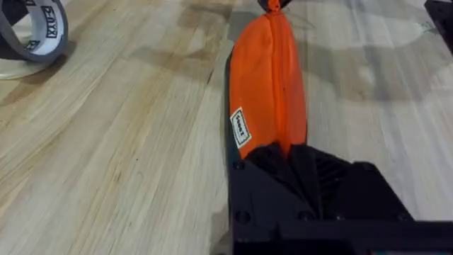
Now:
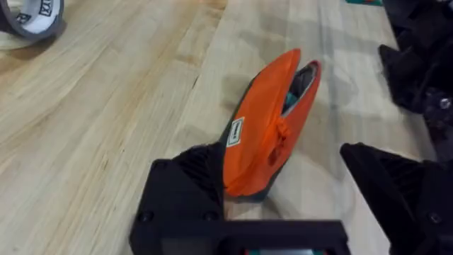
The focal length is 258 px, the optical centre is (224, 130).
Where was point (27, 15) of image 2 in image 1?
[36, 41]
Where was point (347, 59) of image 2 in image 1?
[387, 24]
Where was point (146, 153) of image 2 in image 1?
[162, 158]
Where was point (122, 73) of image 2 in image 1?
[132, 80]
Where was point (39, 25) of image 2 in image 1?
[47, 47]
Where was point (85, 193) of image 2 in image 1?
[98, 210]
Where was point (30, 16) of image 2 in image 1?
[38, 41]
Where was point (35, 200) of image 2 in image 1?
[47, 222]
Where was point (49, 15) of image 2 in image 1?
[55, 36]
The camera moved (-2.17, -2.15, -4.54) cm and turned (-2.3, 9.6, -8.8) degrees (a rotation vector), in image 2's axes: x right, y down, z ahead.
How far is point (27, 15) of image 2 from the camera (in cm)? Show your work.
Same point in image 1: (36, 41)
Lens distortion: small
Corrected for the turn = (36, 41) rotated by (2.3, -9.6, 8.8) degrees = (-24, -22)
Disparity in x = -24 − 27 = -51 px
Pixels from centre = -24 − 224 = -248 px
Depth = (focal length × move right − pixels from centre × move ahead) ÷ disparity = (258 × (-2.17) − (-248) × (-4.54)) ÷ (-51) = (-559.86 − 1125.92) ÷ (-51) = -1685.78 ÷ (-51) = 33.1 cm
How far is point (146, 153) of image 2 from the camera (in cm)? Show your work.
Same point in image 1: (162, 158)
Lens distortion: small
Corrected for the turn = (162, 158) rotated by (2.3, -9.6, 8.8) degrees = (111, 135)
Disparity in x = 111 − 146 = -35 px
Pixels from centre = 111 − 224 = -113 px
Depth = (focal length × move right − pixels from centre × move ahead) ÷ disparity = (258 × (-2.17) − (-113) × (-4.54)) ÷ (-35) = (-559.86 − 513.02) ÷ (-35) = -1072.88 ÷ (-35) = 30.7 cm
